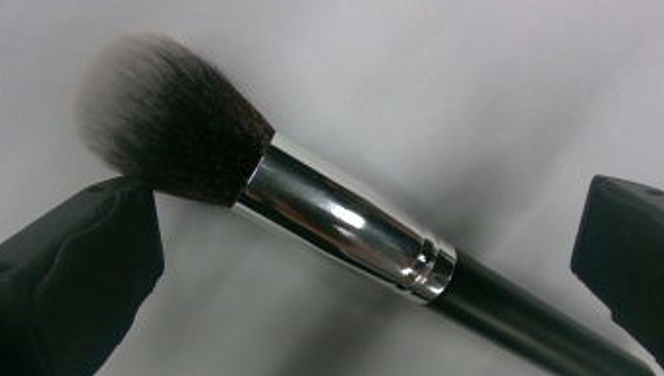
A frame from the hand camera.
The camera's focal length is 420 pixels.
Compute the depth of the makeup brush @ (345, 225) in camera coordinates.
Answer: 0.090 meters
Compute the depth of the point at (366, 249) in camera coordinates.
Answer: 0.092 meters
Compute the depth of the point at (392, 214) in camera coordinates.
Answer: 0.094 meters
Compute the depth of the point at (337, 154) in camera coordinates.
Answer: 0.104 meters
